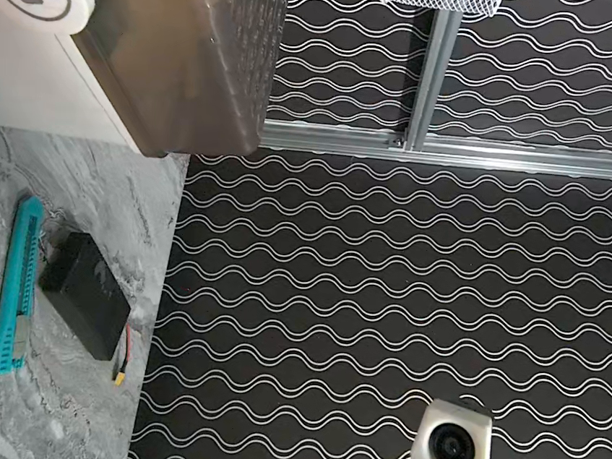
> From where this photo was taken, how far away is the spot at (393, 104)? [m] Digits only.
0.803
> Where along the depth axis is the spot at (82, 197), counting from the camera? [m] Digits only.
0.545
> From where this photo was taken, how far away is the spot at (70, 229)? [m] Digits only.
0.532
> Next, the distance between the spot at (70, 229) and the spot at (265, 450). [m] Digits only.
0.424
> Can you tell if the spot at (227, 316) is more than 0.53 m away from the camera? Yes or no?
yes
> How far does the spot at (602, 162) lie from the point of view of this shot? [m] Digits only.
0.847
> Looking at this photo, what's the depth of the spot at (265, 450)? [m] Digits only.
0.746
